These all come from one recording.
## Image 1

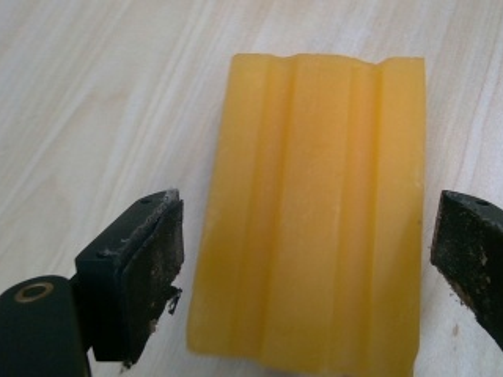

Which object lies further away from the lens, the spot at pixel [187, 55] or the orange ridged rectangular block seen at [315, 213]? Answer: It's the spot at pixel [187, 55].
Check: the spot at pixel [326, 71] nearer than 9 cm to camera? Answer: No.
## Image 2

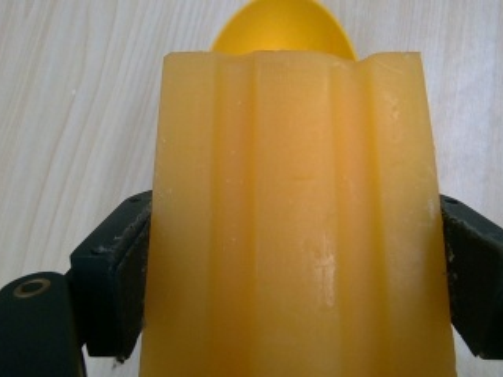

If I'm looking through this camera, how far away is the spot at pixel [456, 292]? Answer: Roughly 7.7 cm.
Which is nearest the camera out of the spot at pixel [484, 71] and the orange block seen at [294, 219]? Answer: The orange block seen at [294, 219], I think.
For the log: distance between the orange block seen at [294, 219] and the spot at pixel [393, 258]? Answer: Approximately 2.4 cm.
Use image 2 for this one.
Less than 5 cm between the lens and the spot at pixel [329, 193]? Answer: No.
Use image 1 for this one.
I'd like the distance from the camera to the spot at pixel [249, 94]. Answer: About 12.7 cm.
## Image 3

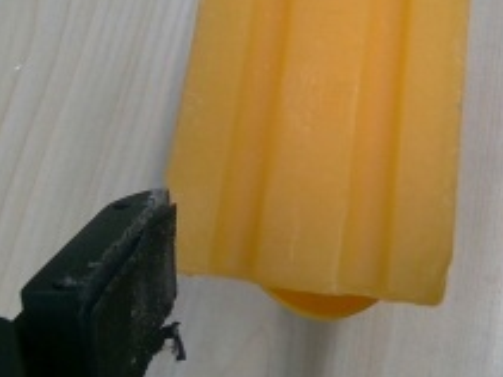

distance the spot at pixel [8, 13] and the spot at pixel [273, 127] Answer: Roughly 18.5 cm in a straight line.
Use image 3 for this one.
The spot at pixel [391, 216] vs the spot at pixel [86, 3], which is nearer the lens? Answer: I'd say the spot at pixel [391, 216].
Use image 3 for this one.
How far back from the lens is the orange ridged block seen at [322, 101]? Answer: Somewhere near 12.7 cm.
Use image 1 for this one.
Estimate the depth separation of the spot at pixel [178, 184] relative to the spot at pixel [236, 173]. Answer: The spot at pixel [178, 184] is farther by 3.6 cm.
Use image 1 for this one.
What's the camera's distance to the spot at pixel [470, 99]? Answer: It's 13.8 cm away.
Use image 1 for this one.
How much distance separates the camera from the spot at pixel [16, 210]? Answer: It's about 17.1 cm away.
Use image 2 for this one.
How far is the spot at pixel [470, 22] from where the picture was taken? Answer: It's 20.5 cm away.
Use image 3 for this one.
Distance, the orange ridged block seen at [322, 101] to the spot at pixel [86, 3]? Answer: Looks like 16.6 cm.
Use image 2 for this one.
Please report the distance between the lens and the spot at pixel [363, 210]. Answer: 7.8 cm.
